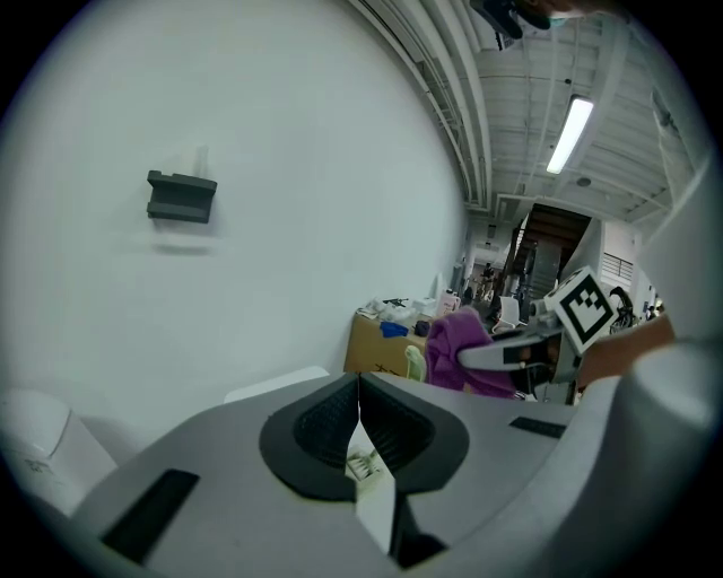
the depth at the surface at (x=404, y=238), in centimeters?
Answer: ~118.1 cm
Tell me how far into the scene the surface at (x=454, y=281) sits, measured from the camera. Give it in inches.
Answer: ~118.0 in
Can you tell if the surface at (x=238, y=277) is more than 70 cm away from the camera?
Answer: No
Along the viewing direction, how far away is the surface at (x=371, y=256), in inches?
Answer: ~36.6 in
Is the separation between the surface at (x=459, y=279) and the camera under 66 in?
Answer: No
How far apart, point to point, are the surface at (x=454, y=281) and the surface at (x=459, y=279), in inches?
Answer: ~3.8 in
